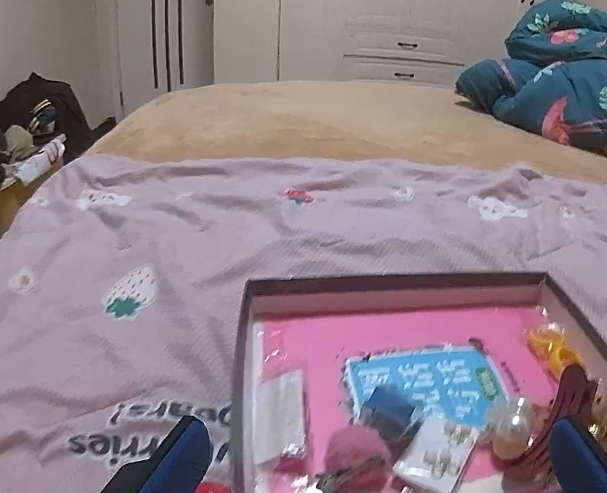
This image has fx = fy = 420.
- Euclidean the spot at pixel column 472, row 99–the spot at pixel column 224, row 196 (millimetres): 1118
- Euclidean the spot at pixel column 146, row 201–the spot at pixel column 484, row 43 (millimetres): 2625
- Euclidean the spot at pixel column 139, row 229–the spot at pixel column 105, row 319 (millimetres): 166
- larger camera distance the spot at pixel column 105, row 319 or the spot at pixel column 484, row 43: spot at pixel column 484, row 43
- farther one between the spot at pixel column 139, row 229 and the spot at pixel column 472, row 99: spot at pixel column 472, row 99
